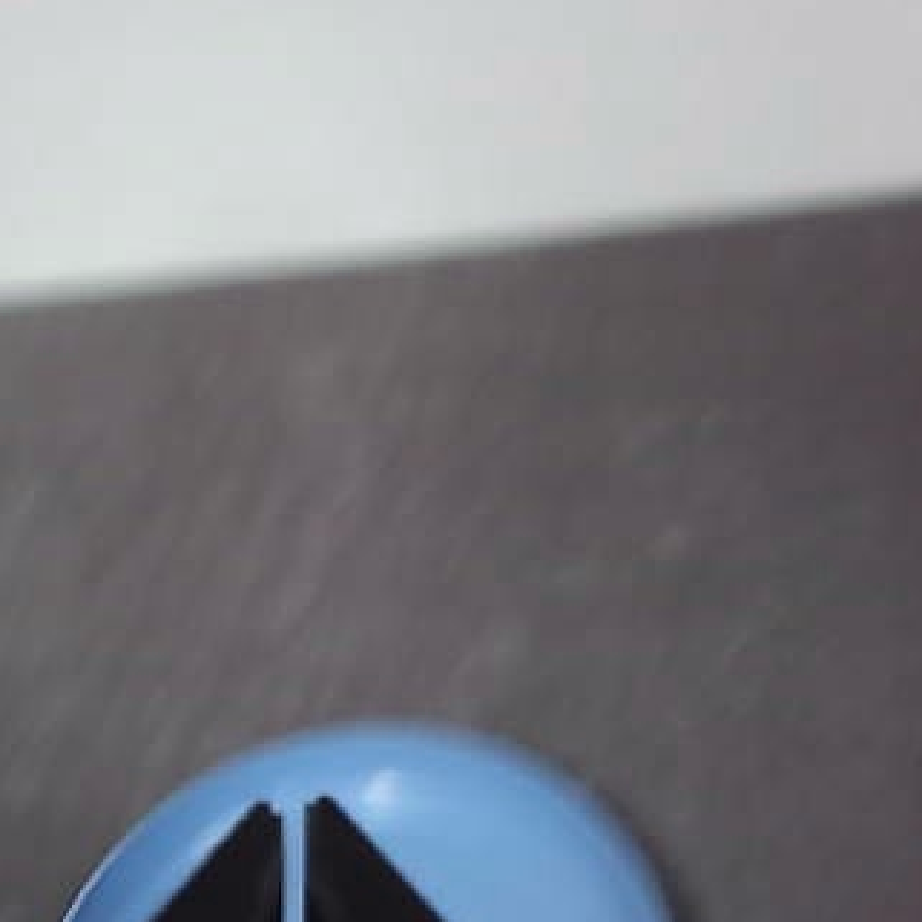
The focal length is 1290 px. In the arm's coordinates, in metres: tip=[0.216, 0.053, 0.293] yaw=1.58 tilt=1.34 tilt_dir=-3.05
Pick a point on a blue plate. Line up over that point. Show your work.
Blue plate: pixel (524, 897)
Where the gripper would land: below the picture
Error right in the picture: about 0.000 m
Error up in the picture: about 0.198 m
Picture right, in the arm's axes = (cos(yaw), sin(yaw)) = (cos(1.58), sin(1.58)) = (-0.009, 1.000)
Picture up, in the arm's axes = (-sin(yaw), cos(yaw)) = (-1.000, -0.009)
Move = error right * picture right + error up * picture up = 0.000 * (-0.009, 1.000) + 0.198 * (-1.000, -0.009) = (-0.198, -0.002) m
New position = tip + move = (0.216, 0.053) + (-0.198, -0.002) = (0.018, 0.051) m
Length of the move = sqrt((-0.198)^2 + (-0.002)^2) = 0.198 m
Lined up before moving (within 0.02 m)? 0.198 >= 0.02, so no
